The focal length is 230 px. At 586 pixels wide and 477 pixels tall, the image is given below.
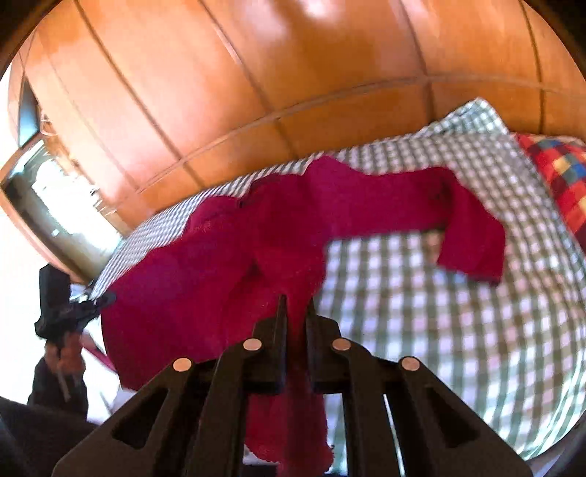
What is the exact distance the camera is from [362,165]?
41.3 cm

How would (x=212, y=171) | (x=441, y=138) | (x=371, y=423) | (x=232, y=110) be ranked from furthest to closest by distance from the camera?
1. (x=212, y=171)
2. (x=232, y=110)
3. (x=441, y=138)
4. (x=371, y=423)

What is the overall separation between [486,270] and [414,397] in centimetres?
21.9

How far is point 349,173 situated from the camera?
14.17 inches

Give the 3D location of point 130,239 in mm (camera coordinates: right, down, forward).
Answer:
(-713, -26, 812)

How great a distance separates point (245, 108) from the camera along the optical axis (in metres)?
0.510

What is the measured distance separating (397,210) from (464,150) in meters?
0.234

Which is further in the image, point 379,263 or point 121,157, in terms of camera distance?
point 121,157

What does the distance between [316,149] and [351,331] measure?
0.485 meters

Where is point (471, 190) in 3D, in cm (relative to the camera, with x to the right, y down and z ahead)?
(29.4, -8.9, 27.7)

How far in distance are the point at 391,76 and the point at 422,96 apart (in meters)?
0.089

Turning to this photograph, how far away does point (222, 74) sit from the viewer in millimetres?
433

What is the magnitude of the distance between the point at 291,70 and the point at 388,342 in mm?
550

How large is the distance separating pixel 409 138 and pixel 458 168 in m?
0.144

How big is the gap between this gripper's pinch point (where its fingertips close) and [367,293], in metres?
0.159

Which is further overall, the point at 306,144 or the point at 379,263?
the point at 306,144

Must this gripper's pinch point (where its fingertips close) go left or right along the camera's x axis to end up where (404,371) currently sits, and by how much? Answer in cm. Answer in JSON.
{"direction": "right", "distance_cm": 3.7}

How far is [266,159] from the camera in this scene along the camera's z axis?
628 millimetres

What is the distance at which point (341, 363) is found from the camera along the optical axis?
7.2cm

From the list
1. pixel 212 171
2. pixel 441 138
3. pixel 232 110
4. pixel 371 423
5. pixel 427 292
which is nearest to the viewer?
pixel 371 423

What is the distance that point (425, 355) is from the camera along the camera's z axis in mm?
187

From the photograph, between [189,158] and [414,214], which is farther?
[189,158]

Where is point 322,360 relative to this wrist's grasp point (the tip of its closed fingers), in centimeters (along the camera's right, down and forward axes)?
(1.0, 0.5, -5.6)

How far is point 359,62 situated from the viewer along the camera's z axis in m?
0.362

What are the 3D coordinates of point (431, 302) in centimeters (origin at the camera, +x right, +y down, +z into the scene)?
(15.9, 6.5, 21.8)

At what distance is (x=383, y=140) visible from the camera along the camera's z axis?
0.444 meters

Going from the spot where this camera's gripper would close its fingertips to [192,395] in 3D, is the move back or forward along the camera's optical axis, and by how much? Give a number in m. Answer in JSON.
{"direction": "back", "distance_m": 0.070}
